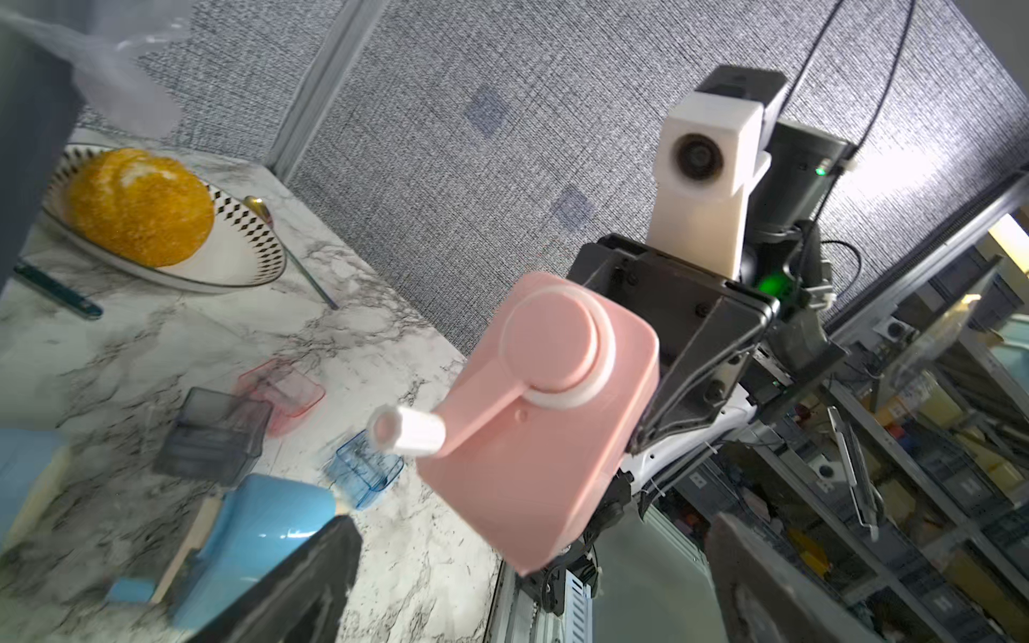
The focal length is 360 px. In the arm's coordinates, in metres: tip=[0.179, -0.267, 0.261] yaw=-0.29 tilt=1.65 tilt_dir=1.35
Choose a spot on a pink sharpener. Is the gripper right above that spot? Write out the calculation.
Pink sharpener: at (549, 412)
Going straight down, the gripper lands at: (526, 531)
Offset right in the image ≈ -0.011 m, ignoring height (the point only appears right of the landing spot because of the viewpoint)
Offset up in the image ≈ 0.016 m
Image right, in the arm's axes = (cos(yaw), sin(yaw)) = (cos(-0.29), sin(-0.29)) = (0.958, -0.286)
Image up, in the arm's axes = (-sin(yaw), cos(yaw)) = (0.286, 0.958)
Move = offset right × image right + offset up × image up = -0.011 × (0.958, -0.286) + 0.016 × (0.286, 0.958) = (-0.006, 0.018) m
Goal = tip + move = (0.179, -0.267) + (-0.006, 0.018) = (0.173, -0.249) m
Length of the move = √((-0.006)² + 0.018²) = 0.019 m
Lined up (within 0.02 m)? 0.019 < 0.02, so yes
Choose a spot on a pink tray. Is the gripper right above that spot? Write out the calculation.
Pink tray: at (284, 389)
Going straight down, the gripper lands at: (526, 531)
Offset right in the image ≈ -0.119 m
Offset up in the image ≈ 0.252 m
Image right, in the arm's axes = (cos(yaw), sin(yaw)) = (cos(-0.29), sin(-0.29)) = (0.958, -0.286)
Image up, in the arm's axes = (-sin(yaw), cos(yaw)) = (0.286, 0.958)
Move = offset right × image right + offset up × image up = -0.119 × (0.958, -0.286) + 0.252 × (0.286, 0.958) = (-0.042, 0.275) m
Goal = tip + move = (0.179, -0.267) + (-0.042, 0.275) = (0.137, 0.008) m
Length of the move = √((-0.042)² + 0.275²) = 0.278 m
Lined up (within 0.02 m)? 0.278 ≥ 0.02, so no
